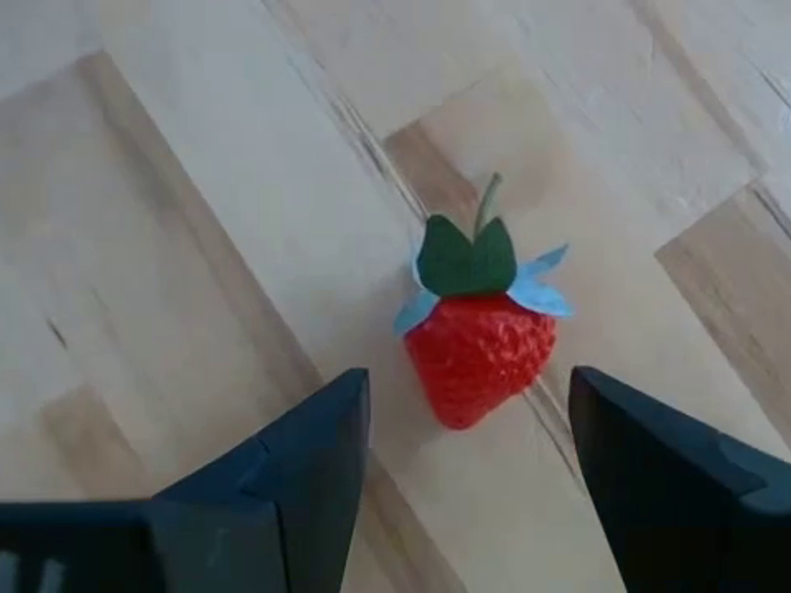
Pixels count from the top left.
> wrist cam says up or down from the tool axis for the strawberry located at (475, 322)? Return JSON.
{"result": "up"}
